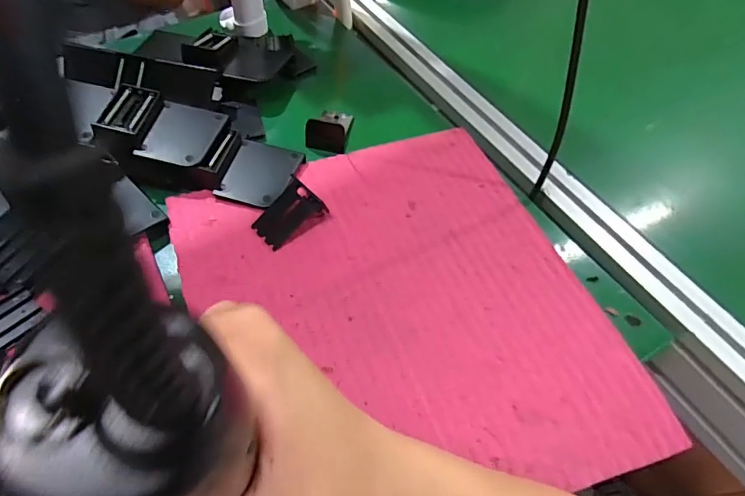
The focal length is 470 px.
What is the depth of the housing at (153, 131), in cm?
43.3
